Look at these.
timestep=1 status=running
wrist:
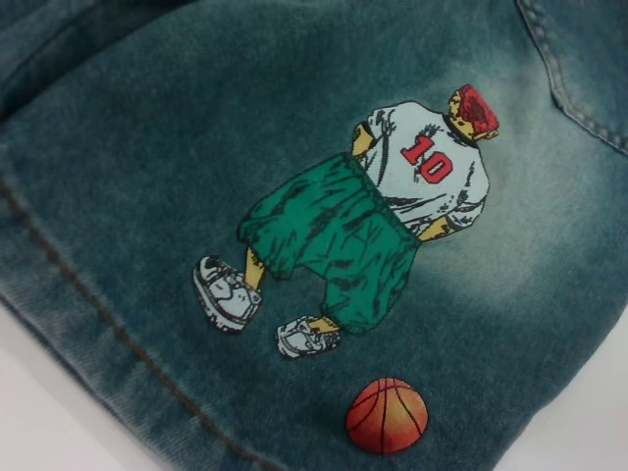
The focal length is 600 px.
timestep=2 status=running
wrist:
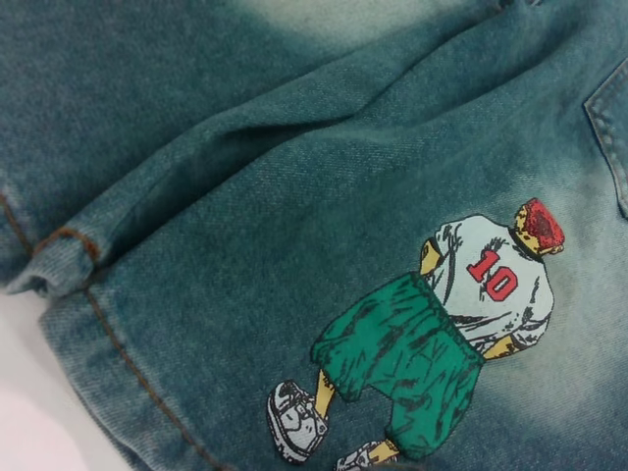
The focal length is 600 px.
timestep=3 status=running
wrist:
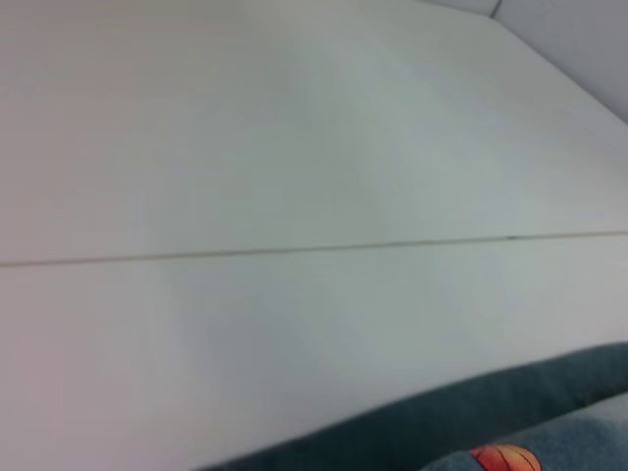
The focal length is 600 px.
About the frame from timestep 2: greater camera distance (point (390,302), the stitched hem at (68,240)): Point (390,302)
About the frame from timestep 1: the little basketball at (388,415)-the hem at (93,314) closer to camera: The hem
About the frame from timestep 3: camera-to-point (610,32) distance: 948 millimeters
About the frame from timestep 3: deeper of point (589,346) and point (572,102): Point (572,102)
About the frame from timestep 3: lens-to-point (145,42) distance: 582 millimeters
